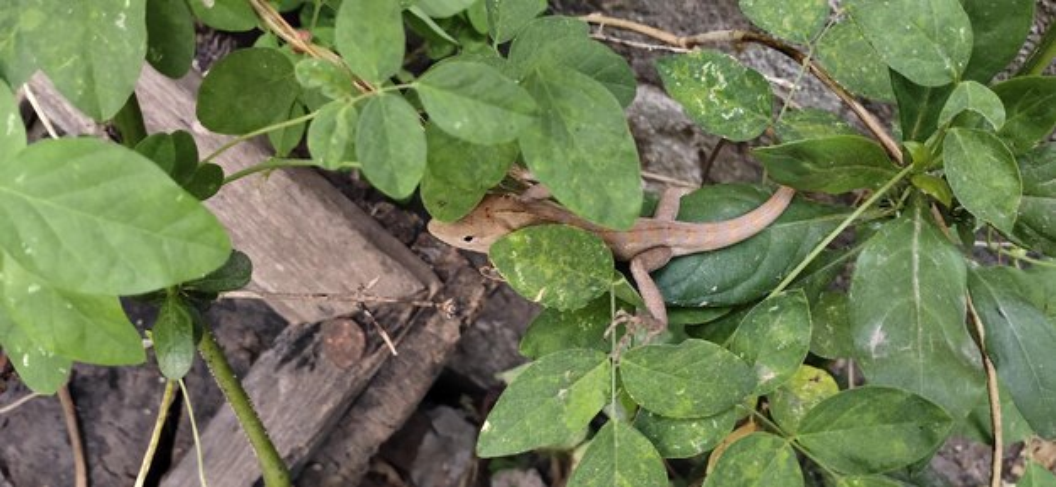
the green leaf at (915,314)_width:
59 mm
the weathered wooden plank at (277,213) grip opening:
89 mm
